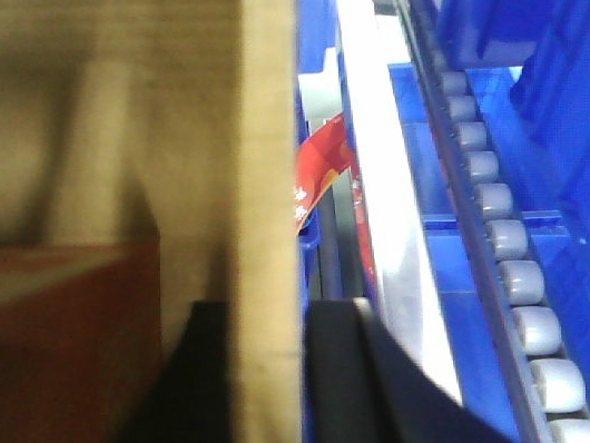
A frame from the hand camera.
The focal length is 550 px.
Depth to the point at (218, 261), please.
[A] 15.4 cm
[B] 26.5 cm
B

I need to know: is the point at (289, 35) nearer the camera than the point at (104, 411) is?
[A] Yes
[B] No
A

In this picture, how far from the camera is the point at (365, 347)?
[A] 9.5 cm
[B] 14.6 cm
A

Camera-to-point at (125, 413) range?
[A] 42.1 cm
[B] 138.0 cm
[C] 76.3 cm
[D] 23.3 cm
D

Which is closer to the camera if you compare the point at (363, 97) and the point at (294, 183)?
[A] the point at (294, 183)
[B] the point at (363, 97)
A

